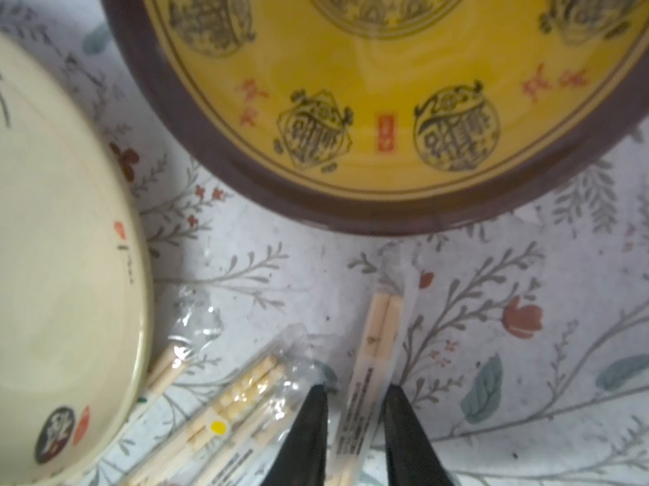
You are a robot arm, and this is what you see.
I can touch the cream plate at (55,276) with my fingertips by moving 11.3 centimetres left, 3.1 centimetres up and 2.5 centimetres forward.
The approach depth from the fingertips to the packaging at (396,290) is about 1.4 centimetres.
In this camera frame, the fingers aim at the packaging at (396,290) once they move up.
Compared with the jaws, the packaging at (396,290) is off to the right.
